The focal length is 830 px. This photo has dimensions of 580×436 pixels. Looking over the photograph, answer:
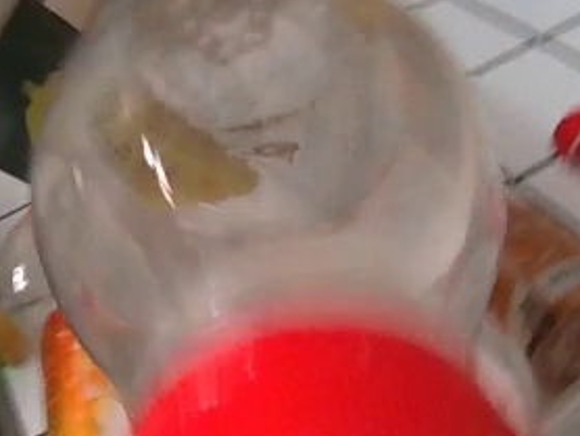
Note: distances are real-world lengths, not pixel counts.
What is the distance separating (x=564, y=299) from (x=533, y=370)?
0.101 feet

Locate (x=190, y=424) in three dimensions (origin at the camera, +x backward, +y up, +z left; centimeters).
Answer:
(-5.1, -1.3, 0.6)

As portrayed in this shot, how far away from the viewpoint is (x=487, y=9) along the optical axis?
2.017 feet

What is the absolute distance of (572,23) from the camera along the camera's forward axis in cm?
57.7

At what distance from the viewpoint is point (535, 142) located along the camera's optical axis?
49.6cm

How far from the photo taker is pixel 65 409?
0.339 meters

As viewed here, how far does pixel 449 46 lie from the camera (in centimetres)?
58.8

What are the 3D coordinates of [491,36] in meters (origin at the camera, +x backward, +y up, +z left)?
(-0.586, 0.120, -0.133)

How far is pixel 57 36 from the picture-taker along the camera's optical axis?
212mm

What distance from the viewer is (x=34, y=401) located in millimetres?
424

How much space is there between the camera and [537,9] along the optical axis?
1.968ft

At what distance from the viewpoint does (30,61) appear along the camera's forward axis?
180mm

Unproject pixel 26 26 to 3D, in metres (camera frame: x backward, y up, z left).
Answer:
(-0.199, 0.046, 0.064)
